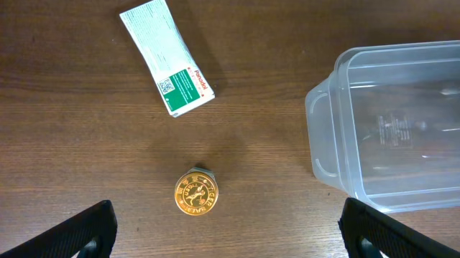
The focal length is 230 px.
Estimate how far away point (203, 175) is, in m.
0.211
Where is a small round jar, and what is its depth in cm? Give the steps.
Pixel: (195, 195)
Edges: (175, 191), (218, 191)
Size in pixels = 218 - 175 = 43 px
Physical size ≈ 3.8 cm
Depth = focal length · physical size / size in pixels = 230 · 3.8 / 43 = 20.3 cm
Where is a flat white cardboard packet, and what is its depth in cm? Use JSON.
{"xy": [167, 57], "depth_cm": 24.1}
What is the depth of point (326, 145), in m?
0.233
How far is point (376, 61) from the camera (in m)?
0.208
